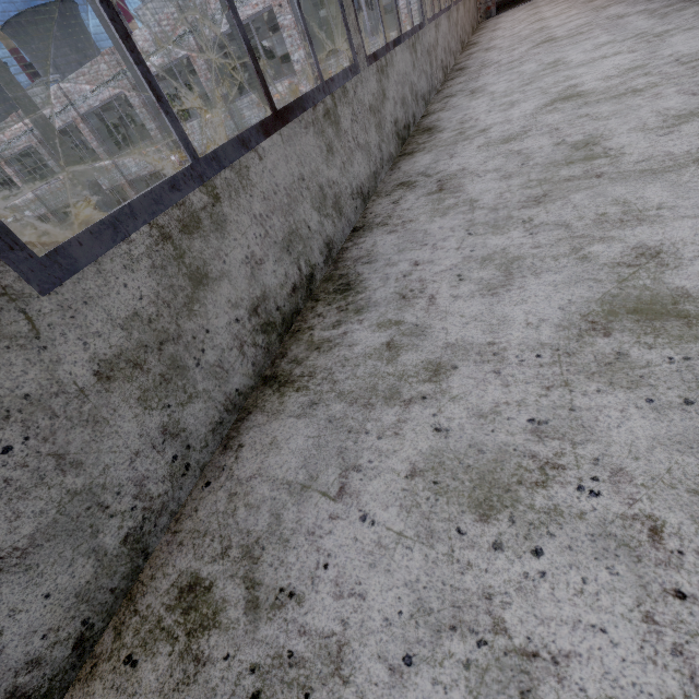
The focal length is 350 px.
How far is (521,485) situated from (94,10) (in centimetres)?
192

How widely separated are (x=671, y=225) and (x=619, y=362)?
0.86 meters

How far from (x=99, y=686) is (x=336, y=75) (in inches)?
129

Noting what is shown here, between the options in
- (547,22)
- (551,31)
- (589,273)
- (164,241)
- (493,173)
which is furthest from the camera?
(547,22)

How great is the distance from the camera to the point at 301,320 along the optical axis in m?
1.95

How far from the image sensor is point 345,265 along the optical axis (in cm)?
224

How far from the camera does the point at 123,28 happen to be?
3.75 feet

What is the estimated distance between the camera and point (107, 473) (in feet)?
3.51

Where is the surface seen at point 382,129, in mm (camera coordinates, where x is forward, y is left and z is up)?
(3275, -312, 2062)

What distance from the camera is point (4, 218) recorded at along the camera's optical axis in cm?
2728

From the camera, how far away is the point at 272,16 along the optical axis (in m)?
18.5

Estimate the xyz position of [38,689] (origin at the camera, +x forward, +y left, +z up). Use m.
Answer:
(0.91, 0.81, -0.89)

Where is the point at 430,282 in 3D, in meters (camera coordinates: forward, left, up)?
(1.80, -0.42, 0.35)

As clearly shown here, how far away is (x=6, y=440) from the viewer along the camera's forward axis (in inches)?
34.0

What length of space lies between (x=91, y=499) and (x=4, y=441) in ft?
0.94

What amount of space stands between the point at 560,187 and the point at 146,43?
20.7 metres

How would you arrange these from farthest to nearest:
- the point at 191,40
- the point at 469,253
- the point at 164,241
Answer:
the point at 191,40
the point at 469,253
the point at 164,241

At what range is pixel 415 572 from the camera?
89cm

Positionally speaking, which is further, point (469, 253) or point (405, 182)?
point (405, 182)

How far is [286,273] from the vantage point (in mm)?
1901

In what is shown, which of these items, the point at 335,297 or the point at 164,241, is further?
the point at 335,297

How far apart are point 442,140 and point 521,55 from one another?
340 cm

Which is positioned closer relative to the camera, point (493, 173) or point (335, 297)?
point (335, 297)
